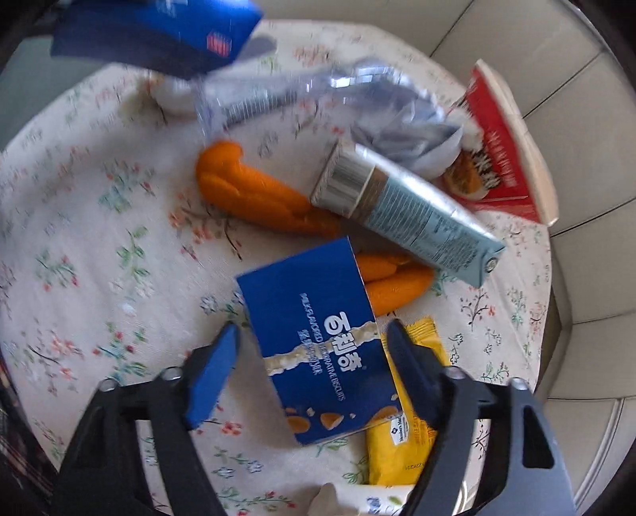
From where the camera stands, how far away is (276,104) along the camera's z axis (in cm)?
16.7

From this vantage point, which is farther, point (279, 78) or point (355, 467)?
point (279, 78)

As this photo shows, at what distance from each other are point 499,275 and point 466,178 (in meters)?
0.102

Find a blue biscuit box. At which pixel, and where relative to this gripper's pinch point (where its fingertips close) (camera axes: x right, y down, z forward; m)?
[329,357], offset (0.006, 0.006, -0.026)

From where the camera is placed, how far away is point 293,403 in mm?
102

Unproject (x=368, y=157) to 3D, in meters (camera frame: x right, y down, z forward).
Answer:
(0.026, -0.049, 0.104)

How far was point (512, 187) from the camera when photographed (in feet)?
0.375

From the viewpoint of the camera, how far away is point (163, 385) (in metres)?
0.064

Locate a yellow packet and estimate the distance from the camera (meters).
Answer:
(402,436), 0.121 meters

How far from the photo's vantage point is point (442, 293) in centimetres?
15.9

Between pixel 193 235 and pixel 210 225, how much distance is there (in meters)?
0.012

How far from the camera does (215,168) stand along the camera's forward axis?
0.384ft

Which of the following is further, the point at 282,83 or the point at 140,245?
the point at 282,83

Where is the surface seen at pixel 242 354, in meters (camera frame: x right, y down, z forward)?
(-0.038, 0.049, 0.121)

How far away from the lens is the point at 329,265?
0.354 feet

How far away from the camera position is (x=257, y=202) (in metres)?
0.120

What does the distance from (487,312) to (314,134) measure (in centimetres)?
20.3

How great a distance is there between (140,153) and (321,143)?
13.5 cm

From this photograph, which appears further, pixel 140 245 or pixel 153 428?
pixel 140 245
